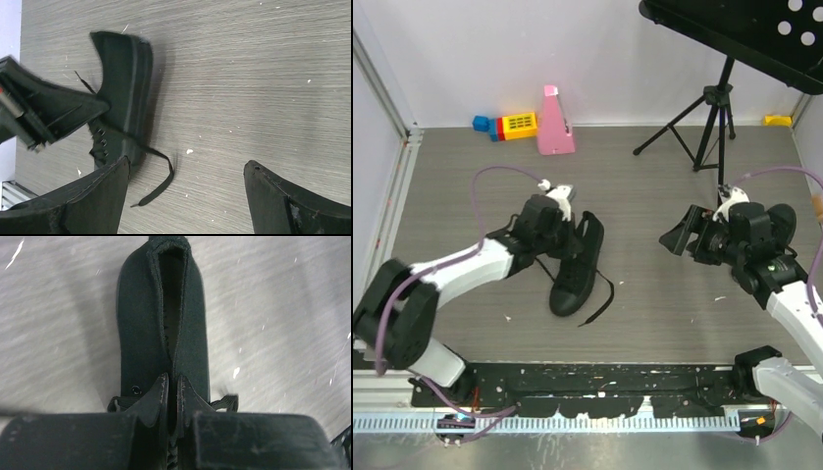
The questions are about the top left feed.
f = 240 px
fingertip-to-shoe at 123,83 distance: 204mm
